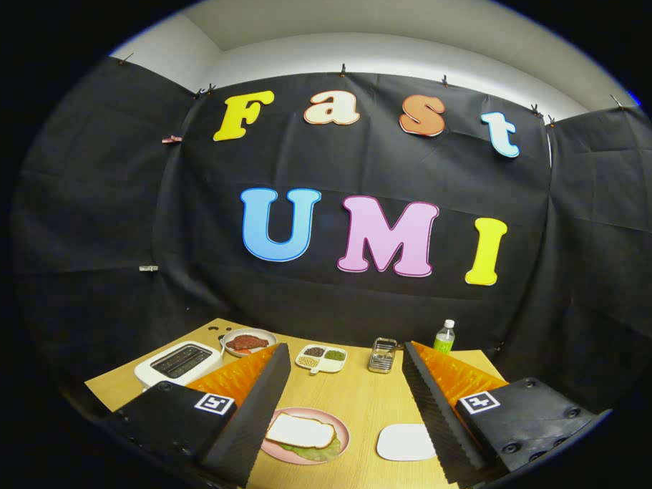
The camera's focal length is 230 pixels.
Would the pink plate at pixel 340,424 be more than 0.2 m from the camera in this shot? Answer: yes
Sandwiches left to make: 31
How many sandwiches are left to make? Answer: There are 31 sandwiches left to make.
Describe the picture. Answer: A gripper's two jaws reach over a table with food and kitchen items, in front of a black cloth hung with colorful letters.
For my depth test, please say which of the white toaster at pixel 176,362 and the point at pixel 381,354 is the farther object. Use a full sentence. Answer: Of the white toaster at pixel 176,362 and the point at pixel 381,354, the one farther from the camera is the point at pixel 381,354.
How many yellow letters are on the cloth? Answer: There are two yellow letters.
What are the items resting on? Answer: They are on a light wooden table.
